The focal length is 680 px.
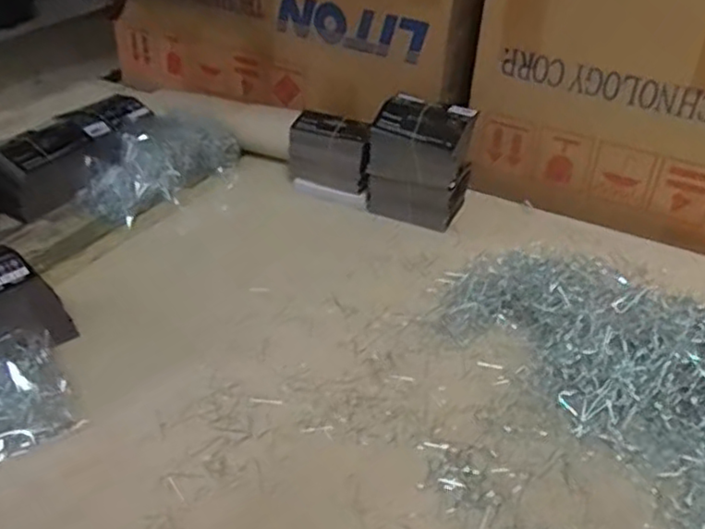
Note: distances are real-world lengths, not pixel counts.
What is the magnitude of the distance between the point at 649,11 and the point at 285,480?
572 millimetres

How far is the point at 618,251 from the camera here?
0.771 m

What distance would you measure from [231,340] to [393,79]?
0.424 meters

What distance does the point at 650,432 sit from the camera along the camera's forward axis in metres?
0.532

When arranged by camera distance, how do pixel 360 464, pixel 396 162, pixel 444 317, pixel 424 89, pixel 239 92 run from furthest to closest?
1. pixel 239 92
2. pixel 424 89
3. pixel 396 162
4. pixel 444 317
5. pixel 360 464

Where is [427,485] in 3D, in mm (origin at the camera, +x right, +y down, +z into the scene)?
(55, 164, 499)

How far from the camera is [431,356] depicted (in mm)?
613

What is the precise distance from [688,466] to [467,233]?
1.135 ft

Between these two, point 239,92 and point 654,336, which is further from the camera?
point 239,92

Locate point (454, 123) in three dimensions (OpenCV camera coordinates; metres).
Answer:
(0.107, -0.148, 0.710)

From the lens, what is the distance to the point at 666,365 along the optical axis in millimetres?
537

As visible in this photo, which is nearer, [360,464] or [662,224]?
[360,464]

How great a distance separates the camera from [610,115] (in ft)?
2.471

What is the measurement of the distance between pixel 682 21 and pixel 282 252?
47.2 cm

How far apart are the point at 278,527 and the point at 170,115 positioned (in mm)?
568

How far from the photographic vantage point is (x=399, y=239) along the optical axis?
0.763 m

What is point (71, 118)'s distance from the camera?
2.719ft

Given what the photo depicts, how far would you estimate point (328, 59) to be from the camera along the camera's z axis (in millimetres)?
905

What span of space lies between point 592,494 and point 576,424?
0.063 meters

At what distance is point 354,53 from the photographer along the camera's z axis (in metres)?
0.880

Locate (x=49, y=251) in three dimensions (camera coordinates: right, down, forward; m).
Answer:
(-0.322, -0.014, 0.723)

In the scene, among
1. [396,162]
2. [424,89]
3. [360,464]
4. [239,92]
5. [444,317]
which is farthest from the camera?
[239,92]
